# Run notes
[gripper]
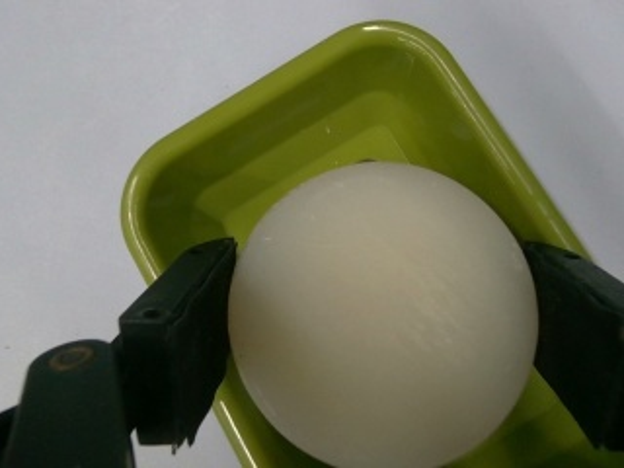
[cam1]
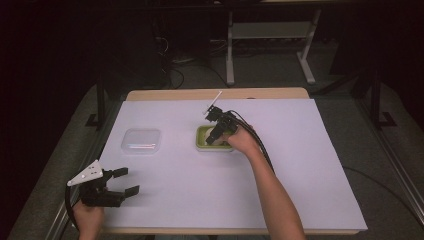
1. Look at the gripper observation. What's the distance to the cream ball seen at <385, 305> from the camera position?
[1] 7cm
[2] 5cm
1
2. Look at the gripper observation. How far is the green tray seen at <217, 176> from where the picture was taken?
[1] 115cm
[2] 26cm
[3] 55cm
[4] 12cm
4
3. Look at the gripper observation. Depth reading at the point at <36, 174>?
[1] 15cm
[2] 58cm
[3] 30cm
1
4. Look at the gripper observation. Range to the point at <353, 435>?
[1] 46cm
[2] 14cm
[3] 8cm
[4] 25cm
3
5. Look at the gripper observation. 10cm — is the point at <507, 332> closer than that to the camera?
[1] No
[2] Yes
2
